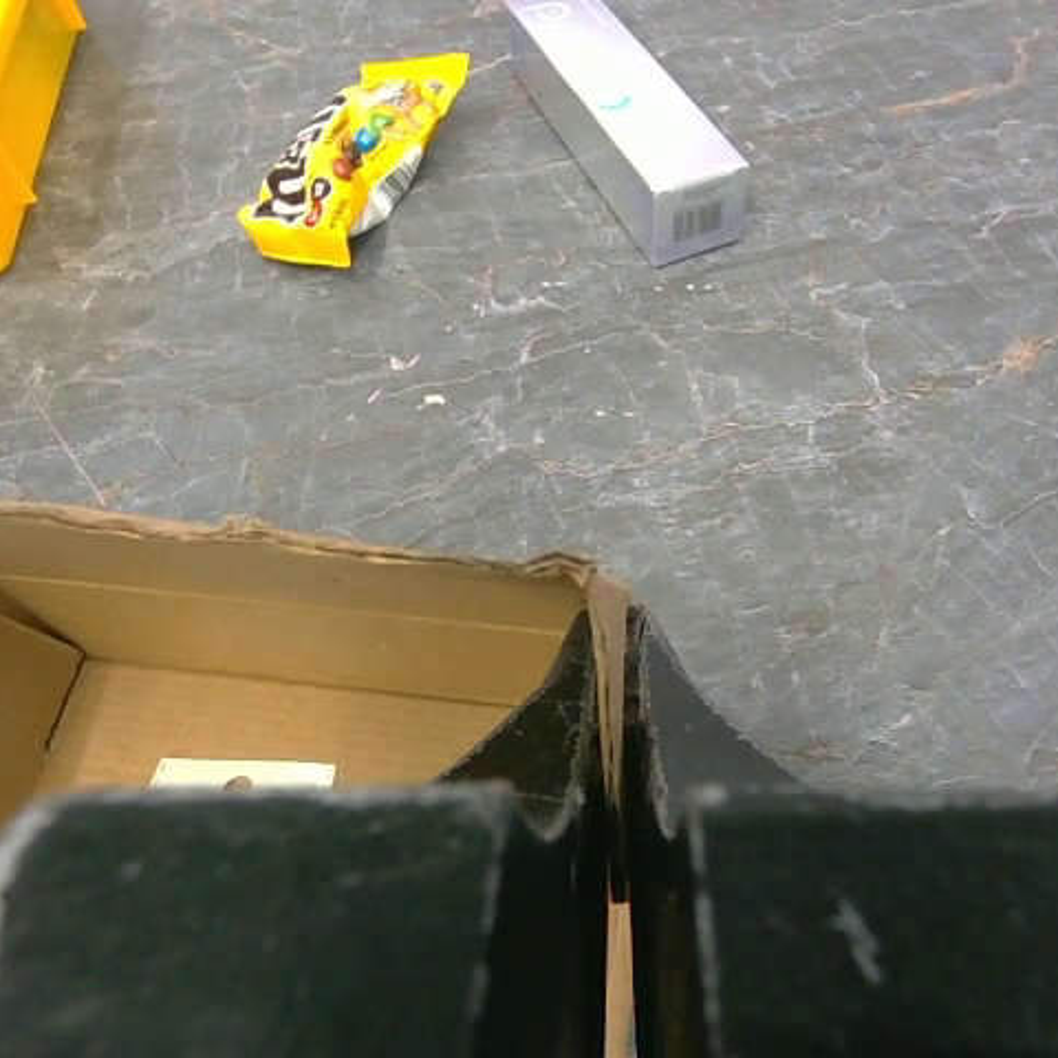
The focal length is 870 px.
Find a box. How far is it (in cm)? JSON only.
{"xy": [655, 155], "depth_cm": 35.0}
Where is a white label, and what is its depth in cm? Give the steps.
Location: (175, 770)
Edge pixels: (155, 772), (334, 777)
Apparent size = sqrt((334 - 155)**2 + (777 - 772)**2) = 179 px
True size ~ 5.1 cm
Depth = focal length * true size / apparent size = 870 * 5.1 / 179 = 24.8 cm
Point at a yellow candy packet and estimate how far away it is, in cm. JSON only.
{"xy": [351, 164], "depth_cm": 37.1}
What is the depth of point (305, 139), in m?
0.366
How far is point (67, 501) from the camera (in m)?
0.306
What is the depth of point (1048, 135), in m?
0.417
